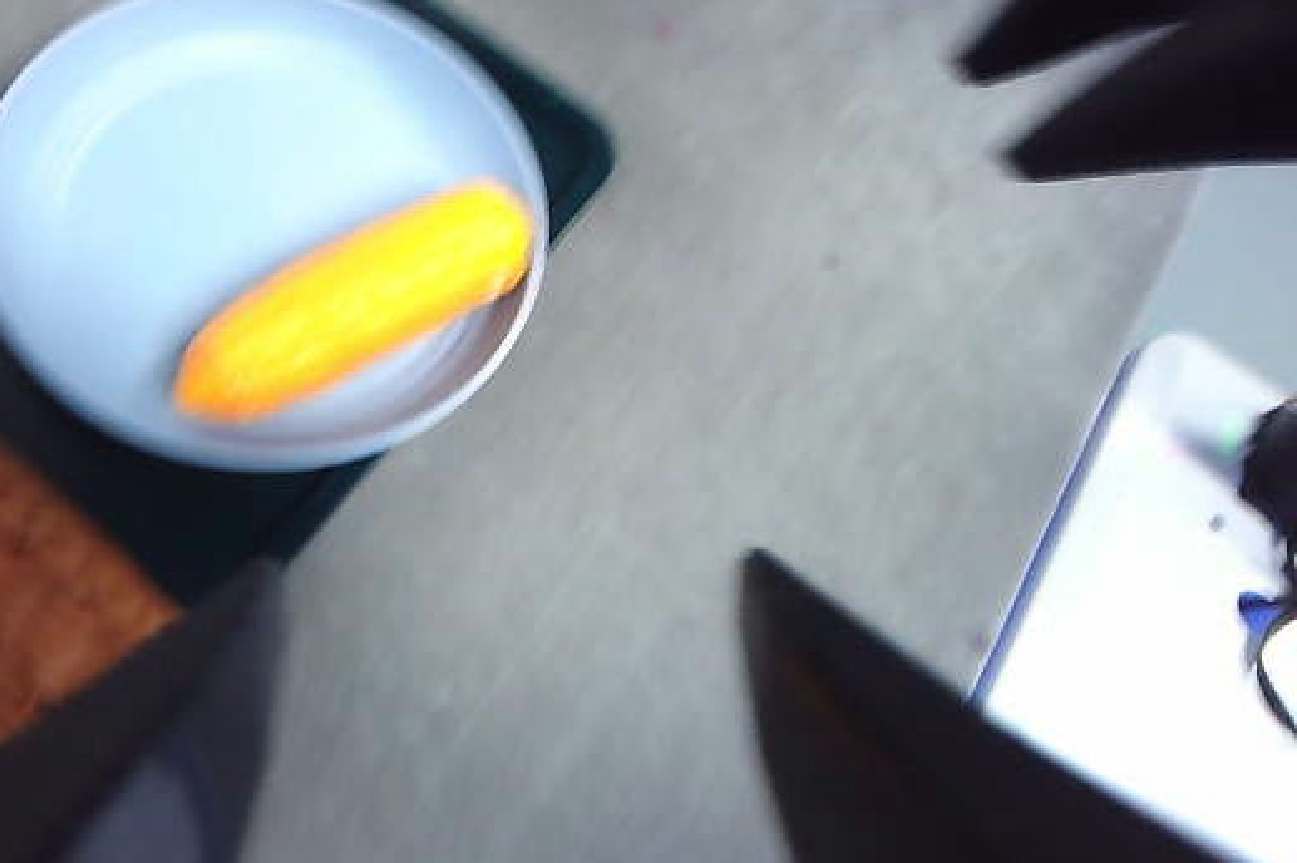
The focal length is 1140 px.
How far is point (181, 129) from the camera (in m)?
0.46
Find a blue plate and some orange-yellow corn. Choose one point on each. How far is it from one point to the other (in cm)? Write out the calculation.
Blue plate: at (171, 136), depth ≈ 45.3 cm
Orange-yellow corn: at (357, 299), depth ≈ 40.0 cm
Offset in the image plane ≈ 10.4 cm
Depth offset = 45.3 - 40.0 = 5.3 cm
Straight-line distance = √(offset in the image plane² + depth offset²) = √(10.4² + 5.3²) = 11.7 cm
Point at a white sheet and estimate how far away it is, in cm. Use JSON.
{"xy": [1147, 640], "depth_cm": 44.9}
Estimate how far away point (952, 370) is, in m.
0.49
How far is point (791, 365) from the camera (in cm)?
47.2
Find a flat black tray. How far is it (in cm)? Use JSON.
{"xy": [558, 136], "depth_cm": 49.1}
